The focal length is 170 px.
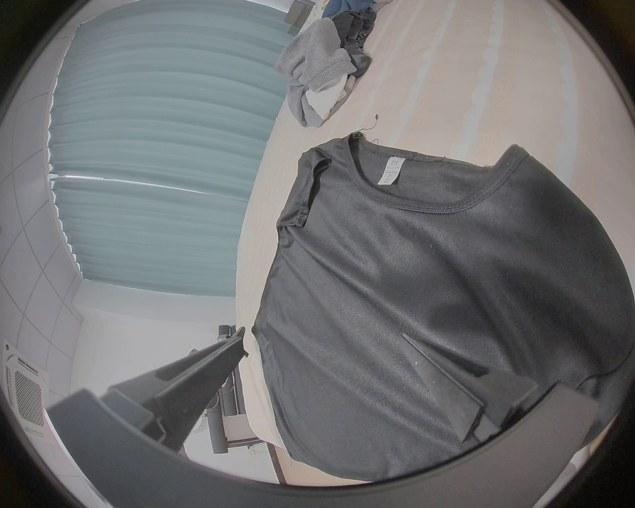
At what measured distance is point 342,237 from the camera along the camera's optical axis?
0.652 ft

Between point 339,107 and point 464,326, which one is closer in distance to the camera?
point 464,326

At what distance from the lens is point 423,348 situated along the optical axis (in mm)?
72

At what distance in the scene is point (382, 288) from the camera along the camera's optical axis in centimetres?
14.1

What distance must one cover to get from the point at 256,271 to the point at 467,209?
0.62m

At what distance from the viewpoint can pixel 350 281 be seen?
174 mm

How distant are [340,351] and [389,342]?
70 mm

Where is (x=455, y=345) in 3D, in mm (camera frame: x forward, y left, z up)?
(82, -88, -58)

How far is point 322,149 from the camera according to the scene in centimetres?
25.2

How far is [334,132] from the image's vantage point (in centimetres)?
25.1

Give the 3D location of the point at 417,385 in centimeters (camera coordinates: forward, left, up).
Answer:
(9.5, -7.4, -9.7)

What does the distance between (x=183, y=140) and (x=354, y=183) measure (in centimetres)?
163.0

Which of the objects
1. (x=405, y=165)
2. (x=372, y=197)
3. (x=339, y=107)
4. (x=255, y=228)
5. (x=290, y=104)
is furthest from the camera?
(x=255, y=228)

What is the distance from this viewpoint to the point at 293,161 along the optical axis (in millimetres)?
409

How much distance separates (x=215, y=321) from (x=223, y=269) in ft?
2.57

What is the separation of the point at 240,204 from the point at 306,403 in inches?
68.10

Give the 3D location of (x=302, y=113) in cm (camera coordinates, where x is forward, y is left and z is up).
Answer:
(33.2, 3.4, 33.0)

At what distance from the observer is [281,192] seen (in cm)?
47.0

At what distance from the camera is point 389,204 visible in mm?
143

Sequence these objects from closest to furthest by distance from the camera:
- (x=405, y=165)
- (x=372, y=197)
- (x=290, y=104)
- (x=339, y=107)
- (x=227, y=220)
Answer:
1. (x=405, y=165)
2. (x=372, y=197)
3. (x=339, y=107)
4. (x=290, y=104)
5. (x=227, y=220)

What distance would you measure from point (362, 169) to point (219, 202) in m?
1.70

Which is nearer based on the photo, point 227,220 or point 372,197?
point 372,197

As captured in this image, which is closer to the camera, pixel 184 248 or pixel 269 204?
pixel 269 204
